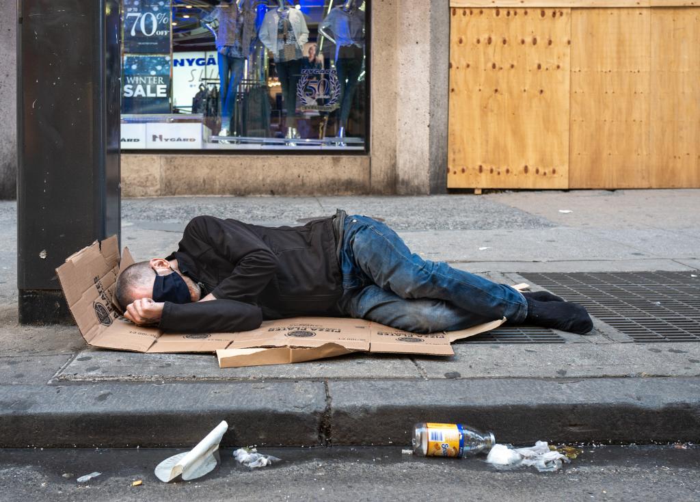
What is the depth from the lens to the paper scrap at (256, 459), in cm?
271.9
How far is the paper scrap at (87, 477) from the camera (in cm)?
259.0
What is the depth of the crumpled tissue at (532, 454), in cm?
274.8
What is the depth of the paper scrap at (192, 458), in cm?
263.3
